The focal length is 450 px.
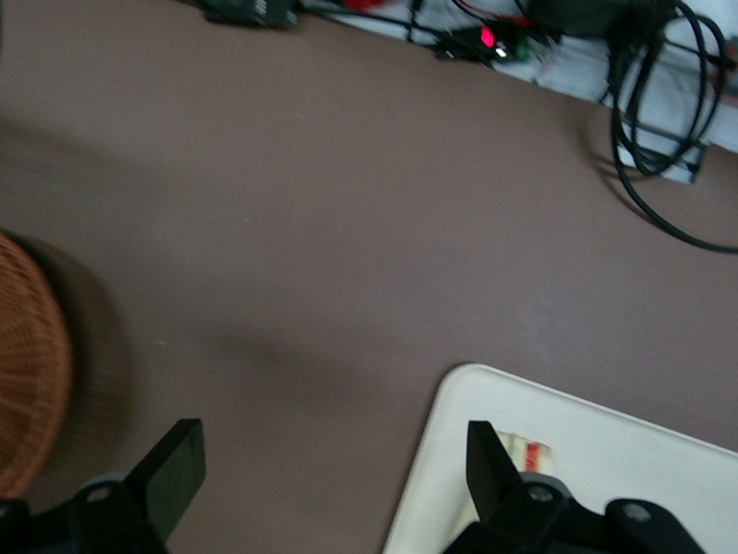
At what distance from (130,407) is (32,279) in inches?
5.54

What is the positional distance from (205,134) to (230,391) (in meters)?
0.250

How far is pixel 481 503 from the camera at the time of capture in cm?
12.7

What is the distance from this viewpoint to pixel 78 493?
10.3 centimetres

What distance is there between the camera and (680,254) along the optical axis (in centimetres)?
41.5

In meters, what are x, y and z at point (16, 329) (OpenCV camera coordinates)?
(-0.326, 0.043, 0.408)

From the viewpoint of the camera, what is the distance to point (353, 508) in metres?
0.407

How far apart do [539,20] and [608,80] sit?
0.088 meters

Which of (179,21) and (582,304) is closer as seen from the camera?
(582,304)

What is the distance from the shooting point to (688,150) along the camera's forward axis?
1.355 ft

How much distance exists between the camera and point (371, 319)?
0.419m

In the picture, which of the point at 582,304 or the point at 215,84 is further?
the point at 215,84

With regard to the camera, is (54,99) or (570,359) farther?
(54,99)

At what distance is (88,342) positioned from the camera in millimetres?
424

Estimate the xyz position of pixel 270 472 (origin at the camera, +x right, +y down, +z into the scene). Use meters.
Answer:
(-0.094, 0.175, 0.411)

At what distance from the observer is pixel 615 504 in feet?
0.325

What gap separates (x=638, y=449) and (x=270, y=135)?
0.450 meters

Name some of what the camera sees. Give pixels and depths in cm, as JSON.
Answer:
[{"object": "sandwich", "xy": [534, 447], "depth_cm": 40.0}]
